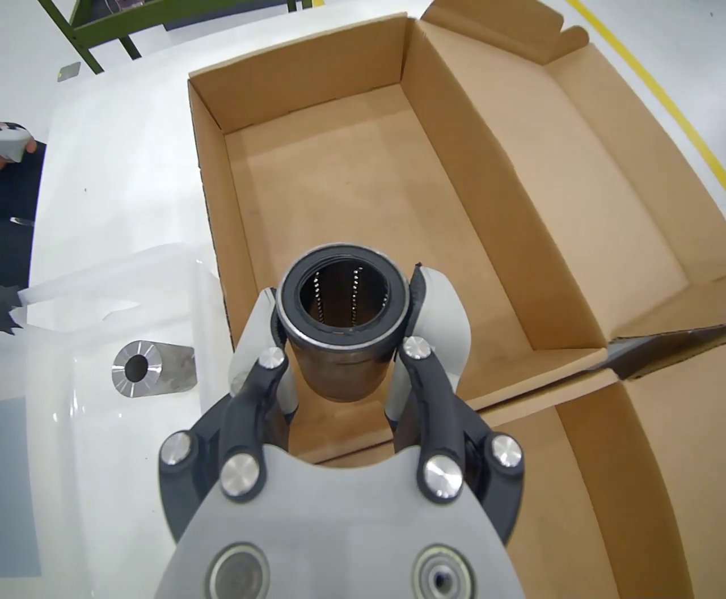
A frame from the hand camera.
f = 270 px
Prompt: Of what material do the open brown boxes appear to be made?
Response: Brown cardboard

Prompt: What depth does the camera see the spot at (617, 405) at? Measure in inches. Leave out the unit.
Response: 5.7

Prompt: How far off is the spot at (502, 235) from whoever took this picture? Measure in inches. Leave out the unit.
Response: 8.2

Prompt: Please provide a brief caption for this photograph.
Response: A robotic gripper works with metal parts above open cardboard boxes on a white table.

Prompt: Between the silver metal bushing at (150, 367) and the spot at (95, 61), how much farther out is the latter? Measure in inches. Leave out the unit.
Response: 19.8

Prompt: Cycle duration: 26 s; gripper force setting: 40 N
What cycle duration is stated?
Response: The stated cycle duration is 26 seconds.

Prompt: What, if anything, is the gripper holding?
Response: The gripper is holding a hollow metal cylinder with a dark ring around its open end.

